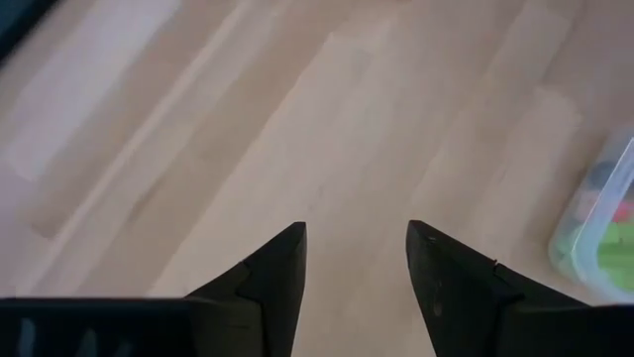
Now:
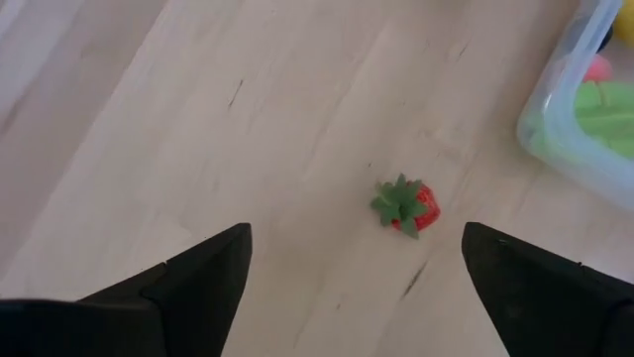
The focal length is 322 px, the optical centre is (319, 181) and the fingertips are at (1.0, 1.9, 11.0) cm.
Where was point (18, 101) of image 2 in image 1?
[153, 187]
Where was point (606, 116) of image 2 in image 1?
[618, 254]
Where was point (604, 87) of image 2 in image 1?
[622, 228]
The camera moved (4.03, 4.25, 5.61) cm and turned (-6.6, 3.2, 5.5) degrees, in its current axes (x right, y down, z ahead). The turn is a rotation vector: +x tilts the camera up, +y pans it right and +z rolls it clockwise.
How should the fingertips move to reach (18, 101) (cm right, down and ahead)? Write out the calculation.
Same point in image 1: (153, 187)
Lens distortion: small
Corrected for the turn = (153, 187) rotated by (6.6, -3.2, -5.5) degrees = (129, 167)
Shift in x = 129 − 18 = 111 px
Pixels from centre = 129 − 319 = -190 px
Depth = (focal length × move right − pixels from centre × move ahead) / shift = (322 × 4.03 − (-190) × 5.61) / 111 = (1297.66 − (-1065.9)) / 111 = 2363.56 / 111 = 21.3 cm
Right of the camera ≈ -20.2 cm
Down from the camera ≈ -5.4 cm
Offset = (right, down, depth) − fingertips = (-20.2, -5.4, 21.3) − (1.0, 1.9, 11.0) = (-21.2, -7.3, 10.3) cm
Between the fingers? no
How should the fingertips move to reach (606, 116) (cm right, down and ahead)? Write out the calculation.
Same point in image 1: (618, 254)
Lens distortion: small
Corrected for the turn = (618, 254) rotated by (6.6, -3.2, -5.5) degrees = (586, 187)
Shift in y = 187 − 116 = 71 px
Pixels from centre = 187 − 181 = 6 px
Depth = (focal length × move down − pixels from centre × move ahead) / shift = (322 × 4.25 − 6 × 5.61) / 71 = (1368.5 − 33.66) / 71 = 1334.84 / 71 = 18.8 cm
Right of the camera ≈ 17.0 cm
Down from the camera ≈ -3.9 cm
Offset = (right, down, depth) − fingertips = (17.0, -3.9, 18.8) − (1.0, 1.9, 11.0) = (16.0, -5.8, 7.8) cm
Between the fingers? no
